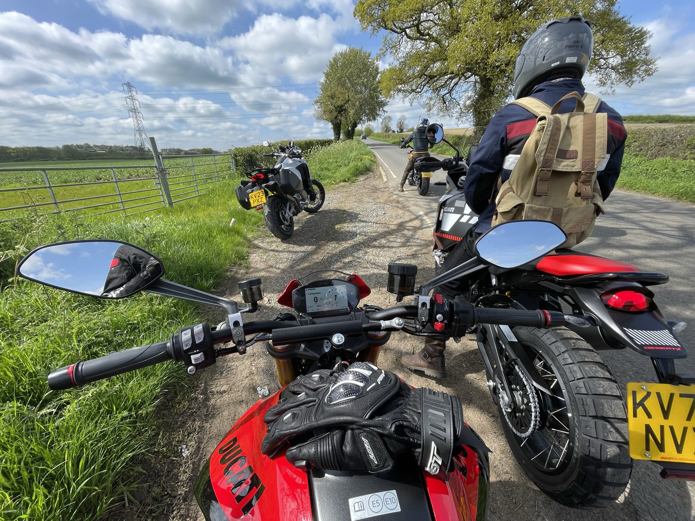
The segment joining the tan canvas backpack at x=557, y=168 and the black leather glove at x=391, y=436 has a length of 831 millimetres.
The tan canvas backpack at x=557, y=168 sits 931 millimetres from the camera.
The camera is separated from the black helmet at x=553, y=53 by 1074 millimetres.
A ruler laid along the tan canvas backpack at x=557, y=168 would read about 361 millimetres.
